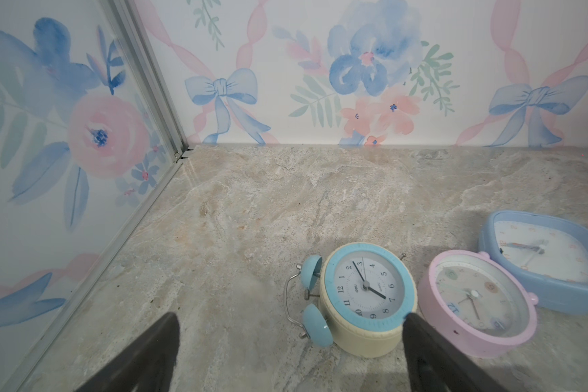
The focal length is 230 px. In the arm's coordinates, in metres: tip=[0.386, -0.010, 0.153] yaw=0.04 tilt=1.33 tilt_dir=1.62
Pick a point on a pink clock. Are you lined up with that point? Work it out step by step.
Pink clock: at (476, 302)
Spot straight below the gripper: below the image
Offset right in the image ≈ 0.162 m
Offset up in the image ≈ 0.059 m
Image right, in the arm's axes = (cos(yaw), sin(yaw)) = (cos(0.04), sin(0.04)) = (0.999, 0.040)
Image up, in the arm's axes = (-sin(yaw), cos(yaw)) = (-0.040, 0.999)
Move = offset right * image right + offset up * image up = 0.162 * (0.999, 0.040) + 0.059 * (-0.040, 0.999) = (0.159, 0.065) m
Goal = tip + move = (0.386, -0.010) + (0.159, 0.065) = (0.545, 0.055) m
Distance to move = sqrt(0.159^2 + 0.065^2) = 0.172 m
Lined up (within 0.02 m)? 0.172 >= 0.02, so no
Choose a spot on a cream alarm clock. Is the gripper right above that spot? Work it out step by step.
Cream alarm clock: at (367, 291)
Spot straight below the gripper: below the image
Offset right in the image ≈ 0.059 m
Offset up in the image ≈ 0.060 m
Image right, in the arm's axes = (cos(yaw), sin(yaw)) = (cos(0.04), sin(0.04)) = (0.999, 0.040)
Image up, in the arm's axes = (-sin(yaw), cos(yaw)) = (-0.040, 0.999)
Move = offset right * image right + offset up * image up = 0.059 * (0.999, 0.040) + 0.060 * (-0.040, 0.999) = (0.057, 0.062) m
Goal = tip + move = (0.386, -0.010) + (0.057, 0.062) = (0.443, 0.052) m
Distance to move = sqrt(0.057^2 + 0.062^2) = 0.084 m
Lined up (within 0.02 m)? 0.084 >= 0.02, so no
